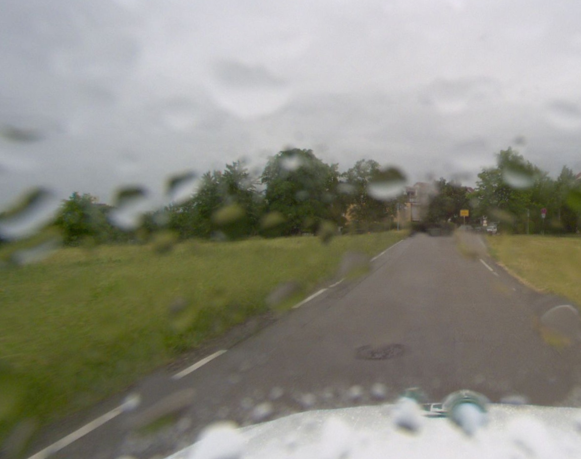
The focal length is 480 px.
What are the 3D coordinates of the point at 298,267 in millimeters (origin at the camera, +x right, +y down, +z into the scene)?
(272, 929, 12290)

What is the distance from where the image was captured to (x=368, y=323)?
7.55 meters

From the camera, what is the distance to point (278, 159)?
57014 mm

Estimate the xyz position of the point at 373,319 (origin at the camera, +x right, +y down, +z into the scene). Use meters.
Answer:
(1.36, 1.46, 7.84)

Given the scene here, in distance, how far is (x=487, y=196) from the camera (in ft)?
162

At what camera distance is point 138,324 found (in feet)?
22.3

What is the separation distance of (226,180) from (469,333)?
162 feet

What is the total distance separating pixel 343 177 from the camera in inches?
2415

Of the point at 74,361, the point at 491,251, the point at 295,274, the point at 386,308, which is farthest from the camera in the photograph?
the point at 491,251

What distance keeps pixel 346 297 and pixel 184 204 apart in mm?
56055

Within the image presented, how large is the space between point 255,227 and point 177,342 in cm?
5079

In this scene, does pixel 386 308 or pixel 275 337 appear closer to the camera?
pixel 275 337

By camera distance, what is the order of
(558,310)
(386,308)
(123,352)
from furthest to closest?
(386,308) → (558,310) → (123,352)

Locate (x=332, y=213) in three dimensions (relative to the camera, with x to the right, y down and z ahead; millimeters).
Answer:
(6025, -2147, 67505)

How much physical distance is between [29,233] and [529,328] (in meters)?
60.8

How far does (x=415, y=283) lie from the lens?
1203 cm

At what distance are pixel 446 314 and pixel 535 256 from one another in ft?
40.4

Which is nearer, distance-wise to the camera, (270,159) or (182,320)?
(182,320)

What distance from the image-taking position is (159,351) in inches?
261

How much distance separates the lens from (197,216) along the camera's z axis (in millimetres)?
56874

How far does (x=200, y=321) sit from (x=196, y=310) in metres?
0.20

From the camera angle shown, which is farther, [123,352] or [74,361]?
[123,352]

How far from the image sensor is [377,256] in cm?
2228
